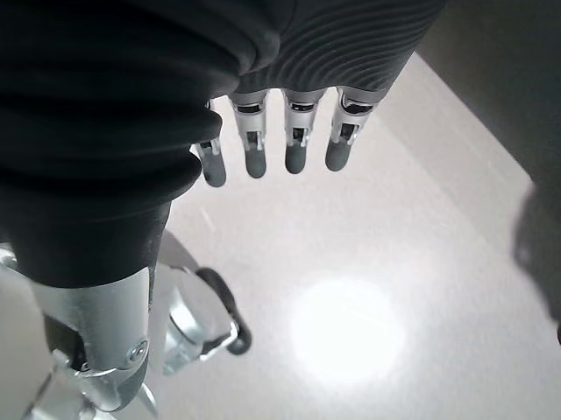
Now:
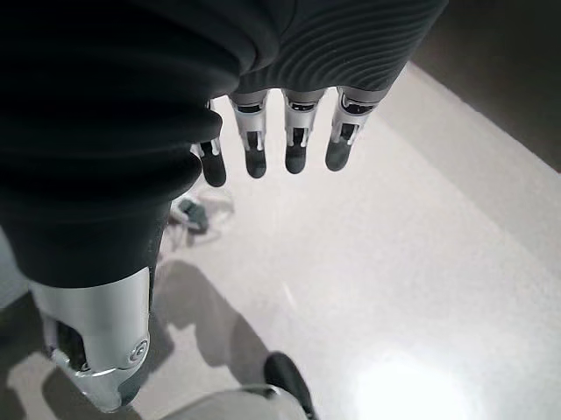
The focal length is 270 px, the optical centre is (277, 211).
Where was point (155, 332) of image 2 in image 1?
hidden
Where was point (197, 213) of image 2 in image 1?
hidden
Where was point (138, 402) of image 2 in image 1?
hidden
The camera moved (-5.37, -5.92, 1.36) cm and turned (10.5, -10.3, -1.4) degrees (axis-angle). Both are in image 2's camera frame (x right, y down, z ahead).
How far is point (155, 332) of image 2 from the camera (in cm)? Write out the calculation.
In image 1: hidden, so can't triangulate
Depth by eye ≈ 61.7 cm
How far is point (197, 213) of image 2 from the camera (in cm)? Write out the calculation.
In image 1: hidden, so can't triangulate
Depth by eye ≈ 68.9 cm
